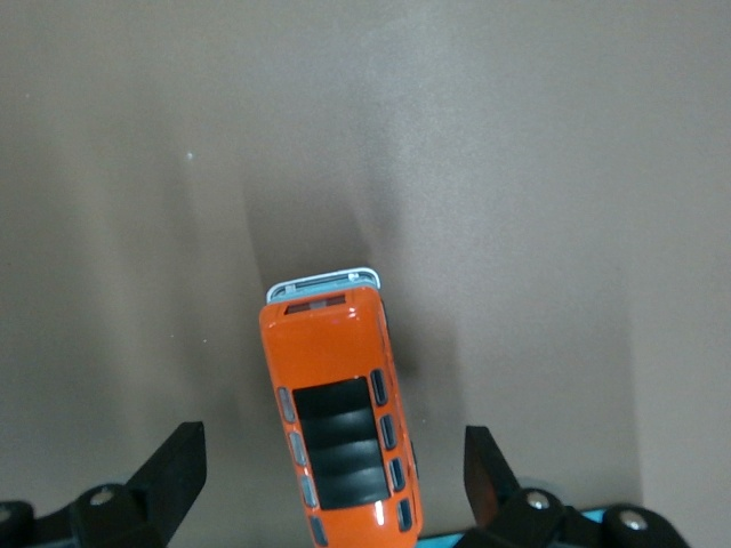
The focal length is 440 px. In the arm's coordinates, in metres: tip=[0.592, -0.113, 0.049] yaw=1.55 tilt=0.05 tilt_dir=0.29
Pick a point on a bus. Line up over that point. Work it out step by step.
Bus: pixel (337, 414)
Where the gripper would land: (339, 436)
Gap right in the image ≈ 0.000 m
Gap up in the image ≈ 0.010 m
Image right, in the arm's axes = (cos(yaw), sin(yaw)) = (cos(1.55), sin(1.55)) = (0.021, 1.000)
Image up, in the arm's axes = (-sin(yaw), cos(yaw)) = (-1.000, 0.021)
Move = gap right × image right + gap up × image up = 0.000 × (0.021, 1.000) + 0.010 × (-1.000, 0.021) = (-0.010, 0.000) m
Target = tip + move = (0.592, -0.113) + (-0.010, 0.000) = (0.582, -0.113) m
Distance to move = √((-0.010)² + 0.000²) = 0.010 m
Lined up already (within 0.02 m)? 0.010 < 0.02, so yes
